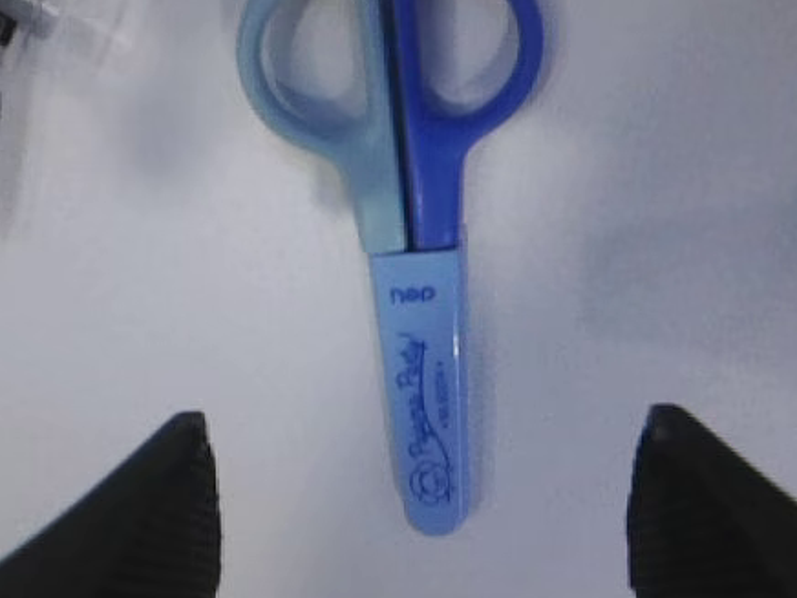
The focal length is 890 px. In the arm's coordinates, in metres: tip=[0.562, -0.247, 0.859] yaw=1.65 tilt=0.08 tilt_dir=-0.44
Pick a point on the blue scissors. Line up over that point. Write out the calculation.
Blue scissors: at (406, 236)
Where the gripper would land: (425, 241)
Error right in the image ≈ -0.003 m
Error up in the image ≈ 0.000 m
Image right, in the arm's axes = (cos(yaw), sin(yaw)) = (cos(1.65), sin(1.65)) = (-0.079, 0.997)
Image up, in the arm's axes = (-sin(yaw), cos(yaw)) = (-0.997, -0.079)
Move = error right × image right + error up × image up = -0.003 × (-0.079, 0.997) + 0.000 × (-0.997, -0.079) = (0.000, -0.003) m
Goal = tip + move = (0.562, -0.247) + (0.000, -0.003) = (0.562, -0.250) m
Length of the move = √(0.000² + (-0.003)²) = 0.003 m
Lined up before moving (within 0.02 m)? 0.003 < 0.02, so yes
